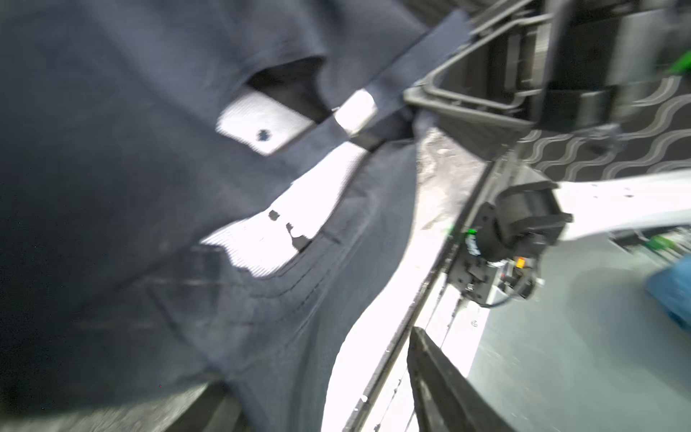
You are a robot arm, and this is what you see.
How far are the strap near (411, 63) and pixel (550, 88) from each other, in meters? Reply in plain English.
Measured point to point, the strap near (411, 63) and pixel (550, 88) are 0.083 m apart.
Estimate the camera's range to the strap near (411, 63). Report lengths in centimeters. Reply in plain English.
The z-distance from the camera to the strap near (411, 63) is 13.6 cm.
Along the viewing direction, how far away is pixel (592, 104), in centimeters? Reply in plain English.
From where the picture was taken, pixel (592, 104) is about 12.9 cm away.
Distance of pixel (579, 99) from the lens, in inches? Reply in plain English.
The camera is separated from pixel (579, 99) by 5.1 in.
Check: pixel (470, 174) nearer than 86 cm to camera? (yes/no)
yes
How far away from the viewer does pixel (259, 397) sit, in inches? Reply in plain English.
Pixel (259, 397) sits 3.7 in from the camera.
